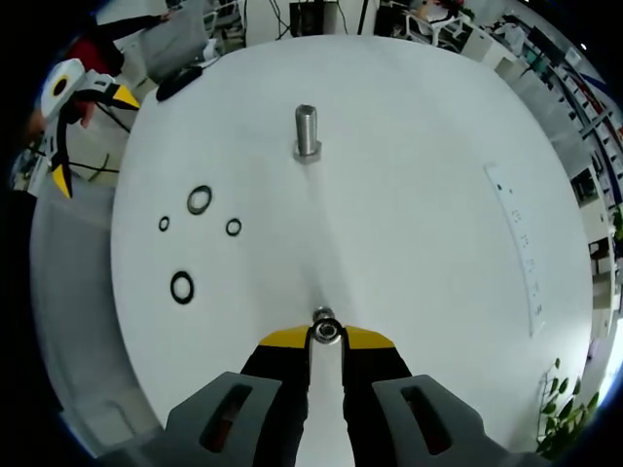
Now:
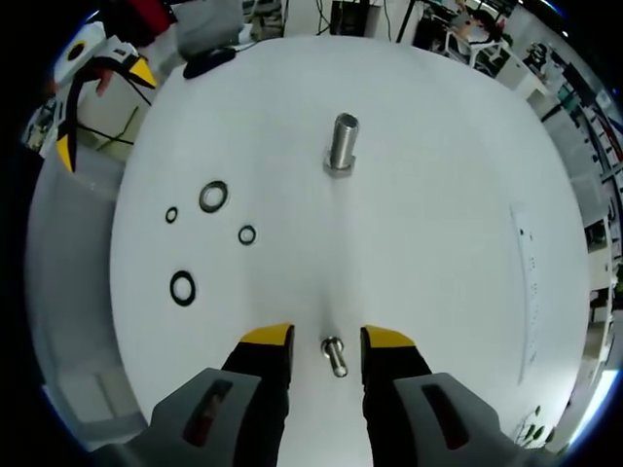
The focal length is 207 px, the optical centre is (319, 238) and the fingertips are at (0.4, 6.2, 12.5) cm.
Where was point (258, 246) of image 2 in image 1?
[244, 235]
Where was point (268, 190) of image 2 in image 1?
[247, 185]
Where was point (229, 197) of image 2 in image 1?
[213, 197]
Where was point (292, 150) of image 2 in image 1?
[264, 147]
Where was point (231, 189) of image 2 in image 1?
[214, 190]
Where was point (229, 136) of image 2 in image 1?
[206, 145]
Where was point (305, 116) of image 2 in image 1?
[271, 115]
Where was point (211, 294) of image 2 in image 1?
[209, 288]
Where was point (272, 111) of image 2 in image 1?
[241, 116]
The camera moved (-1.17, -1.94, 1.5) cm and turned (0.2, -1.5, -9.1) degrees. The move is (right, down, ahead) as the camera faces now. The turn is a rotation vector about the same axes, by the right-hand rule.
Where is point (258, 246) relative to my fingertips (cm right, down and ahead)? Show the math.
Match in image 1: (244, 235)
Lens distortion: small
Corrected for the turn = (244, 235) rotated by (-0.2, 1.5, 9.1) degrees = (251, 224)
Disparity in y = 224 - 246 = -22 px
Pixels from centre = 224 - 238 = -14 px
Depth = (focal length × move down - pixels from centre × move ahead) / disparity = (207 × (-1.94) - (-14) × 1.5) / (-22) = (-401.58 - (-21)) / (-22) = -380.58 / (-22) = 17.3 cm
Right of the camera = (x - centre x) × depth / focal length = (258 - 319) × 17.3 / 207 = -5.1 cm
Down from the camera = (y - centre y) × depth / focal length = (246 - 238) × 17.3 / 207 = 0.7 cm
Offset = (right, down, depth) - fingertips = (-5.1, 0.7, 17.3) - (0.4, 6.2, 12.5) = (-5.5, -5.5, 4.8) cm
Is that point where the fingertips would close? no
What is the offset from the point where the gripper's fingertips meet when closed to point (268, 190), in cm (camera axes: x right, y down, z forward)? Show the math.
Match in image 1: (247, 185)
Lens distortion: too large to triangulate
Depth by eye ≈ 19.0 cm
Right of the camera ≈ -4.9 cm
Down from the camera ≈ -4.6 cm
Offset = (right, down, depth) - fingertips = (-4.9, -4.6, 19.0) - (0.4, 6.2, 12.5) = (-5.3, -10.8, 6.5) cm
Is that point where the fingertips would close? no
